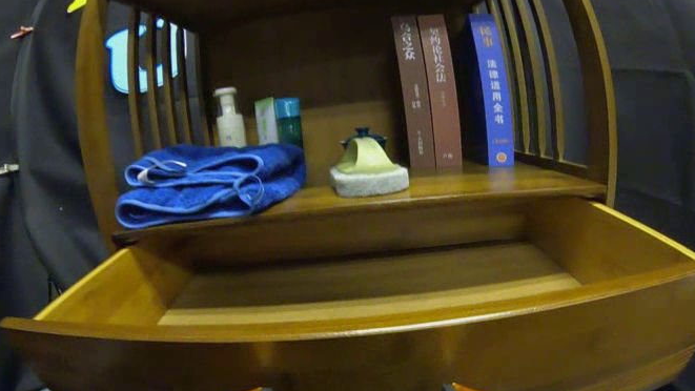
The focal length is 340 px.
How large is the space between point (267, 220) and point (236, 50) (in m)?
0.49

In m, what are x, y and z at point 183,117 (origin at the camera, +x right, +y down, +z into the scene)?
(-0.265, -0.158, 0.509)

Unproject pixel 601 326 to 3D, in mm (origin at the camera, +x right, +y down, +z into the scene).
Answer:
(118, 63, 116)

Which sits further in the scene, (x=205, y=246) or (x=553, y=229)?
(x=205, y=246)

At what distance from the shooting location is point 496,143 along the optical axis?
17.63 inches

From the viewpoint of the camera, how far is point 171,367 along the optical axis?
0.12 m

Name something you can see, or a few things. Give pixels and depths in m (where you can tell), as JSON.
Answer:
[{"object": "countertop", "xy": [476, 181]}, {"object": "bottle", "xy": [229, 118], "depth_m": 0.515}, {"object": "pulled-out drawer", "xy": [371, 355], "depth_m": 0.118}, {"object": "small teapot", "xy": [363, 138]}, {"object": "blue towel", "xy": [208, 181], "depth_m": 0.307}]

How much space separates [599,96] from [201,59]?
2.101ft

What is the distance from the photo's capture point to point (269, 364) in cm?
12.0

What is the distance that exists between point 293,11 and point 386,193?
506mm

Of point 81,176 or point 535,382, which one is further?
point 81,176

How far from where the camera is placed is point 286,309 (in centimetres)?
34.2

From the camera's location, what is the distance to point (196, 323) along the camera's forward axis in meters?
0.33

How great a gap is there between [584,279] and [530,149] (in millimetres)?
255

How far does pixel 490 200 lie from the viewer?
29.2cm

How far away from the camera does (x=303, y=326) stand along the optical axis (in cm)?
12.4

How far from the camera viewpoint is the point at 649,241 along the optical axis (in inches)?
7.63

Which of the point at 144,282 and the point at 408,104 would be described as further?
the point at 408,104
